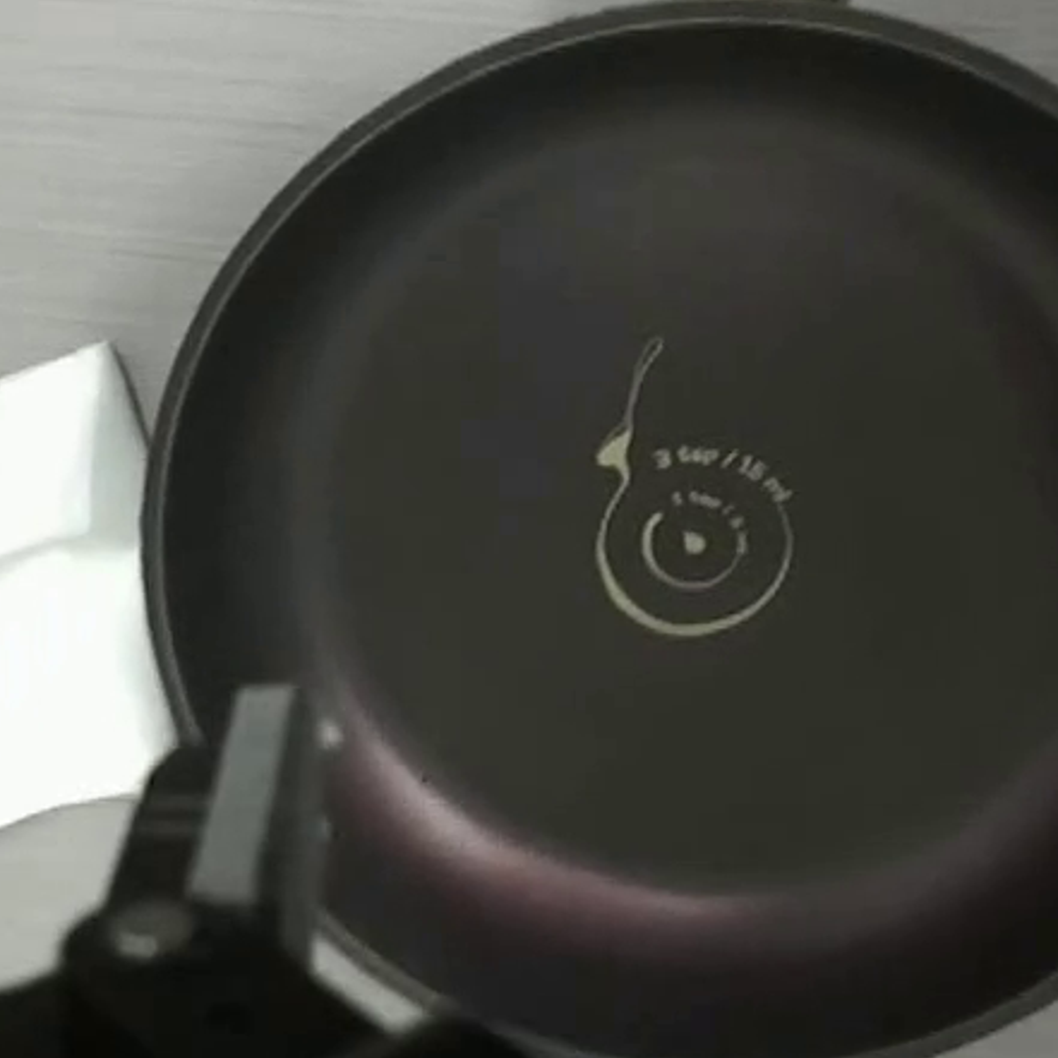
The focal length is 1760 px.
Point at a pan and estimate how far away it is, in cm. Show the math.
Position in the image: (732, 442)
Edges: (433, 76), (1047, 999)
Span in pixels = √((1047 − 433)² + (999 − 76)²) = 1109 px
True span ≈ 32.0 cm
Depth = focal length × true span / span in pixels = 1760 × 32.0 / 1109 = 50.8 cm
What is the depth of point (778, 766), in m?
0.566
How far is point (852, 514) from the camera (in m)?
0.534
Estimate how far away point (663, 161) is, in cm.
50.2
